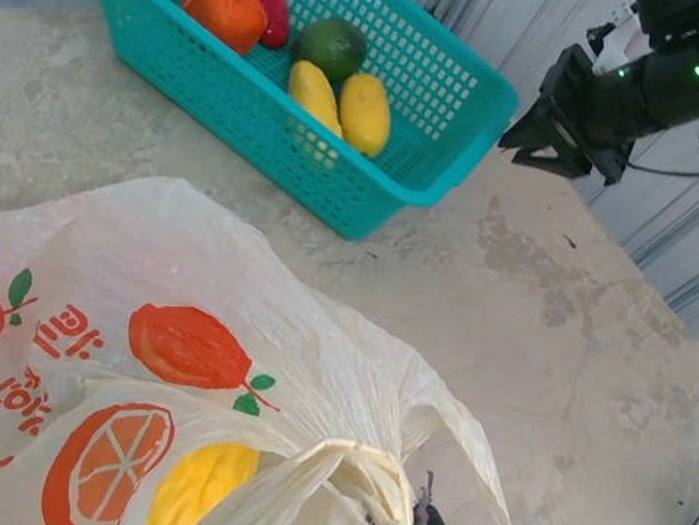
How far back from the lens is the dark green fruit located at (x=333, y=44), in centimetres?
Approximately 56.3 cm.
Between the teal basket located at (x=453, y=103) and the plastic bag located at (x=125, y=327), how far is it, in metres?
Approximately 0.458 m.
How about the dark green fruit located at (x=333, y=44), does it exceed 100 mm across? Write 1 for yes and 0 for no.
0
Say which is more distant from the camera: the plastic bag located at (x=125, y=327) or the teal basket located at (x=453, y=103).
The teal basket.
